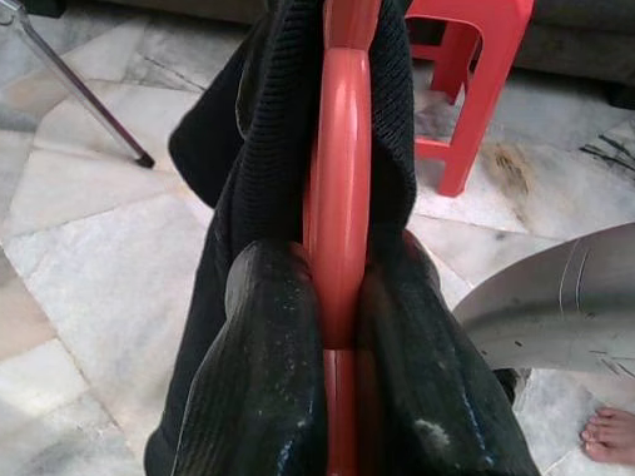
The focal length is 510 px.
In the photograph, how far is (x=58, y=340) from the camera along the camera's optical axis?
2.569ft

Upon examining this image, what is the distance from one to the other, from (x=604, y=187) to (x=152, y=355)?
1006mm

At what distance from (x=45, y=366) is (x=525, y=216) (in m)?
0.94

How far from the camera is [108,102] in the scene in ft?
3.51

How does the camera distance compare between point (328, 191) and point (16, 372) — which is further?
point (16, 372)

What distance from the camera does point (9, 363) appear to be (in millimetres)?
753

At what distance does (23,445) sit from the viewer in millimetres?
698

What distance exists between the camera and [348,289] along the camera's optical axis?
7.6cm

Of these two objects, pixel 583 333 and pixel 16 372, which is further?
pixel 16 372

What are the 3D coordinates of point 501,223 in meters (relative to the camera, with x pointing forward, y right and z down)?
(1.046, 0.373, -0.030)

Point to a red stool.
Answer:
(467, 43)

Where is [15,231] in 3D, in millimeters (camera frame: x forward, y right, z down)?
(874, -543, -12)

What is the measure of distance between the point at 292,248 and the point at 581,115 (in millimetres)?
1396

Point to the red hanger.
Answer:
(336,193)

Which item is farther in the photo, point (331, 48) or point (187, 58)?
point (187, 58)

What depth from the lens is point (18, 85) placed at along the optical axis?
1.06 metres

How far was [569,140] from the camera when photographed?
1.22 m

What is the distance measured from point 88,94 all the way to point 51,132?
0.20 m

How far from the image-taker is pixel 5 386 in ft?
2.41
